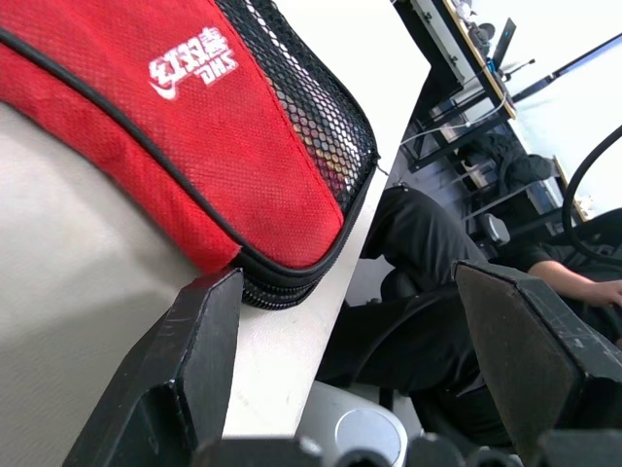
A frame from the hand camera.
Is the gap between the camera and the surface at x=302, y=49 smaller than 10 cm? no
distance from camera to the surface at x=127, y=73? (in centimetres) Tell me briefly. The z-distance from the camera to the surface at x=127, y=73 is 11 cm.
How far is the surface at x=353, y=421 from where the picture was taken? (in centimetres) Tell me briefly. Seen from the camera, the surface at x=353, y=421 lies at a depth of 37 cm.
